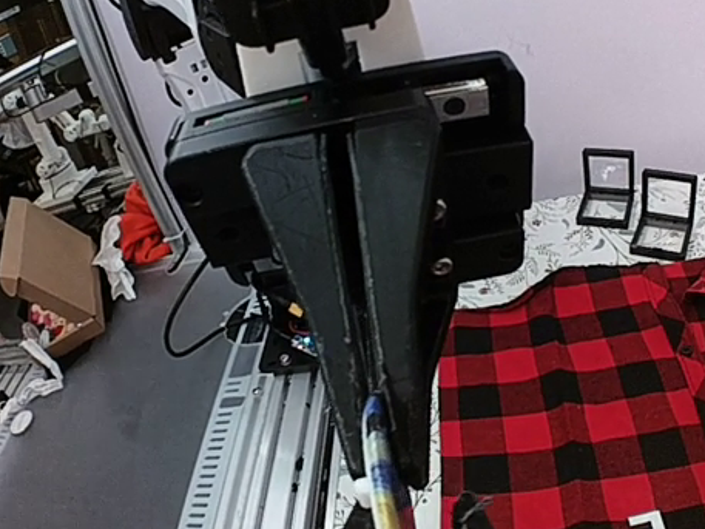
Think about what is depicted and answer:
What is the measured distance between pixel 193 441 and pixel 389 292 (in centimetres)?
48.8

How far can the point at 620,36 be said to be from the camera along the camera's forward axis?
0.591m

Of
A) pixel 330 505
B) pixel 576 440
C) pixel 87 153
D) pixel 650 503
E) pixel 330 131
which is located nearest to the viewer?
pixel 330 131

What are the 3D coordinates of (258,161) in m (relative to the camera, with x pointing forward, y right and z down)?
(0.119, -0.022, -0.024)

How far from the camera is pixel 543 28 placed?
0.601 meters

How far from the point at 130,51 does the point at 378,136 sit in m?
0.702

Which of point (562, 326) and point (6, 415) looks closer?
point (562, 326)

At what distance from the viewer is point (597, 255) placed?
570mm

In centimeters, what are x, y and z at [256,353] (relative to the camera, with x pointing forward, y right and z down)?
(60.3, -11.2, 10.4)

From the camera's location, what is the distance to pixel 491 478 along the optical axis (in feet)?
1.298

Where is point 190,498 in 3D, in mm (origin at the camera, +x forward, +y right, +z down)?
(459, -160, 225)

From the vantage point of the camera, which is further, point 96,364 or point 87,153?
point 87,153

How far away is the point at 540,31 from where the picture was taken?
0.604 metres

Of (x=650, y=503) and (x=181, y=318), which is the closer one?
(x=650, y=503)

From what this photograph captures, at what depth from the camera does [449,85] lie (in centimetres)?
13.5

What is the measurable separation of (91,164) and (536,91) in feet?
3.895

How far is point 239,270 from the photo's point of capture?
171 mm

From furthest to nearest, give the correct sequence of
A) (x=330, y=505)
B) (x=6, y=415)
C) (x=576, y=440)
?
1. (x=6, y=415)
2. (x=330, y=505)
3. (x=576, y=440)

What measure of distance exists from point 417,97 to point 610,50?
633 mm

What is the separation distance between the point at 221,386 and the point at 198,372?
0.156 feet

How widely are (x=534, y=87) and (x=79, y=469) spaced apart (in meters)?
0.746

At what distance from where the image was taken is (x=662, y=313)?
1.505ft

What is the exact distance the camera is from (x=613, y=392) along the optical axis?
1.381ft
